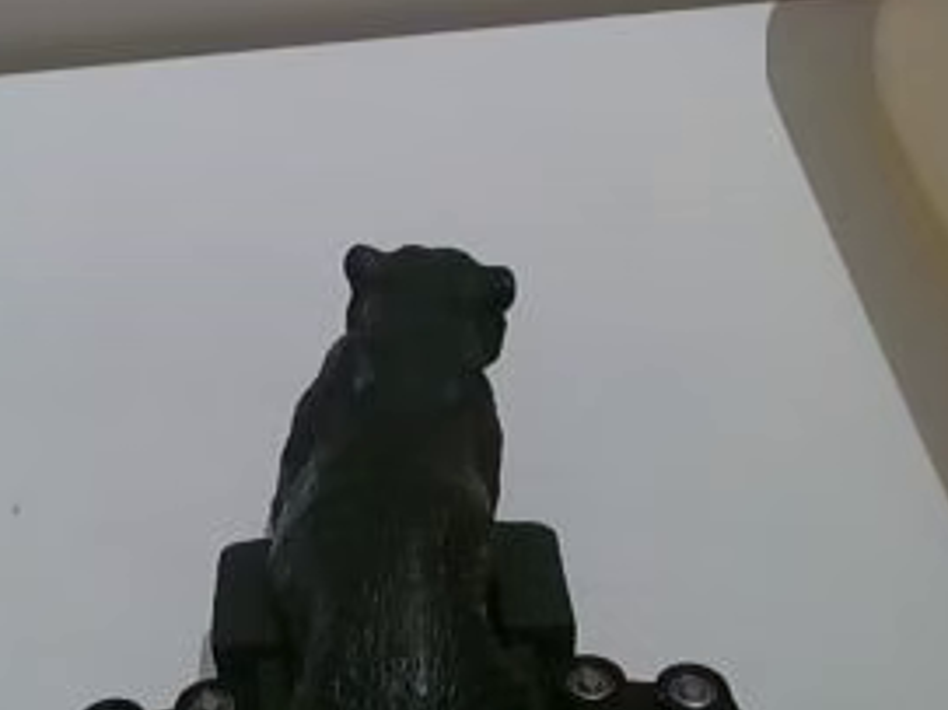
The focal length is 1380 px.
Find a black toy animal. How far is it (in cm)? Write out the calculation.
Pixel: (383, 505)
Edges: (270, 557), (491, 553)
Size in the image = sqrt((491 - 270)^2 + (557 - 553)^2) = 221 px
True size: about 2.4 cm
Depth = focal length * true size / size in the image = 1380 * 2.4 / 221 = 15.0 cm
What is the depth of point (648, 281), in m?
0.227
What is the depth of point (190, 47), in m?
0.267
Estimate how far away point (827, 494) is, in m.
0.201
